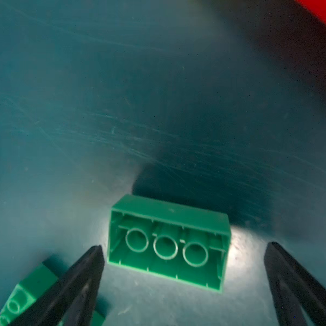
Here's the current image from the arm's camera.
**Question:** Tell me the sideways distance I'd have to cover to line up with the green brick at (169, 242). [cm]
**Answer:** 0.2 left

**Question:** What's the remaining forward stroke to the green brick at (169, 242), in cm? Leave out the unit.
**Answer:** 0.6

